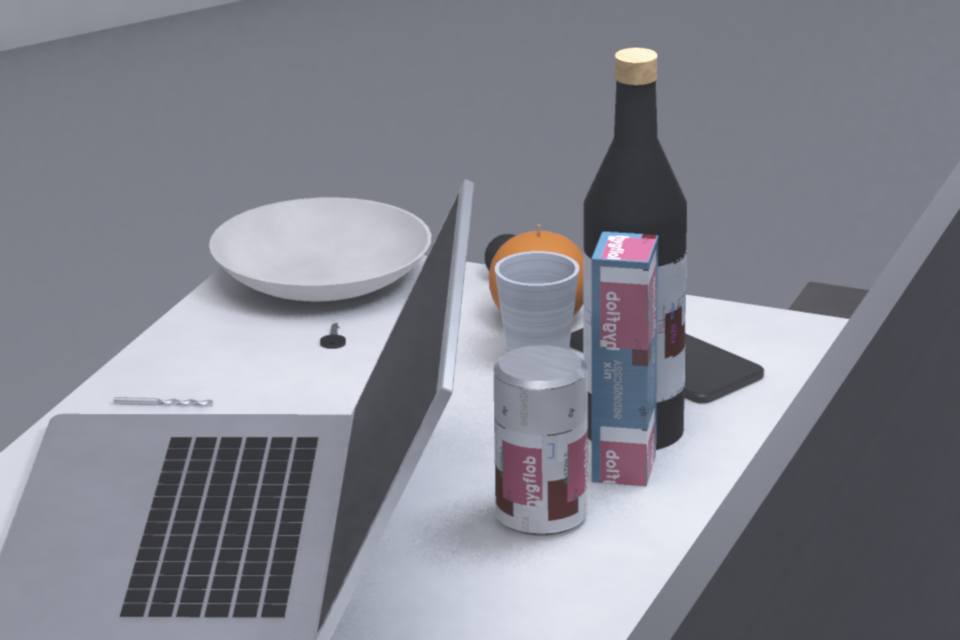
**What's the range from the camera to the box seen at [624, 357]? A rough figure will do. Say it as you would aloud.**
seven feet

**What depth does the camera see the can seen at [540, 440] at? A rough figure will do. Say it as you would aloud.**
seven feet

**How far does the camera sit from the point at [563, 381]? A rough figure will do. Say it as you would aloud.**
seven feet

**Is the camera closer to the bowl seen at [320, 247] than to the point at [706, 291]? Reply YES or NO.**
YES

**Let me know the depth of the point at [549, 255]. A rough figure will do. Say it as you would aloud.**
eight feet

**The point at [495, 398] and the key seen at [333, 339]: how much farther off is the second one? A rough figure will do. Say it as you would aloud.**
one foot

